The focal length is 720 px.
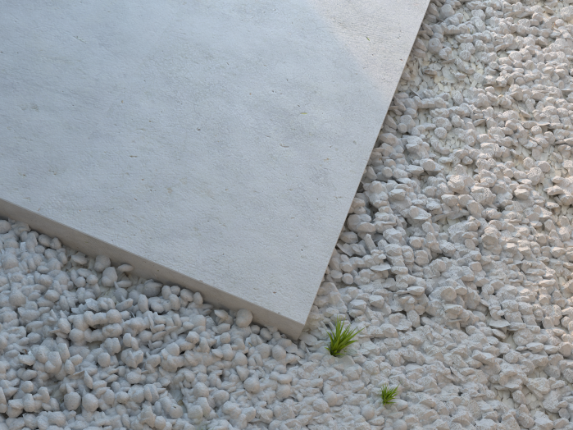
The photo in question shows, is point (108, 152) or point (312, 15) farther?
point (312, 15)

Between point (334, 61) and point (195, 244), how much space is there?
88 centimetres

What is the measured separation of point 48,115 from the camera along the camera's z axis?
2.14m

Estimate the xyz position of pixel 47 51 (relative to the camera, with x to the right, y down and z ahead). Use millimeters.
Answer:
(-723, -494, 2269)

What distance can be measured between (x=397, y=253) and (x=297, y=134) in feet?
1.61

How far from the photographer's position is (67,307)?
191 centimetres

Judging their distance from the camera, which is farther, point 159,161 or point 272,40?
point 272,40

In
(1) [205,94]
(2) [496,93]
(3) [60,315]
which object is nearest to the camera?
(3) [60,315]

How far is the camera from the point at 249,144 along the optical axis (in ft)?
7.31

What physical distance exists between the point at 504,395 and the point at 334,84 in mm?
1133

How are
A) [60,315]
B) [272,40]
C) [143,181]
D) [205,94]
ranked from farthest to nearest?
[272,40] → [205,94] → [143,181] → [60,315]

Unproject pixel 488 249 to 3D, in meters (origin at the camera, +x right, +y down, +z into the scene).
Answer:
(0.65, 0.11, 2.29)

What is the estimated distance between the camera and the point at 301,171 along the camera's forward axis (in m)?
2.21

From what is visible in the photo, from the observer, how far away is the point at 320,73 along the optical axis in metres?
2.45

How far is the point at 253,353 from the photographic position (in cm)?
194

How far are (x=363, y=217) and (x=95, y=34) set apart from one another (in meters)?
1.02

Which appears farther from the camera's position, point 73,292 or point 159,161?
point 159,161

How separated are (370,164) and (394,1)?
71 centimetres

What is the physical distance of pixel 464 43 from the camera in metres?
2.84

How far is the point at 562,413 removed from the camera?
2.03 metres

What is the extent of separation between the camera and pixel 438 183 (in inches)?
94.7

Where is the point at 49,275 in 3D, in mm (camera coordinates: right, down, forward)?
(-633, 162, 1962)

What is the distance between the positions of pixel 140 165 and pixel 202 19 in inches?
25.4
